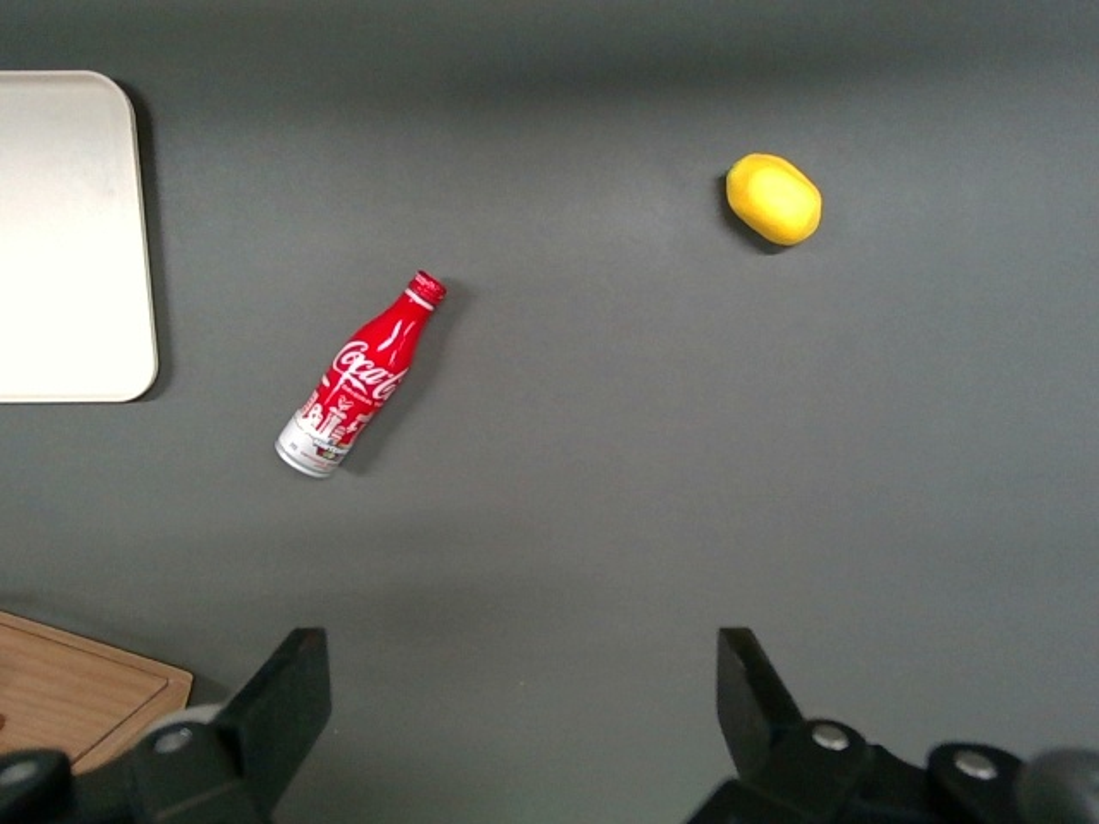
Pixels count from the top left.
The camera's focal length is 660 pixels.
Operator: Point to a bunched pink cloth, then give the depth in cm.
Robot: no bunched pink cloth in view
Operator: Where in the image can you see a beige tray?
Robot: <71, 239>
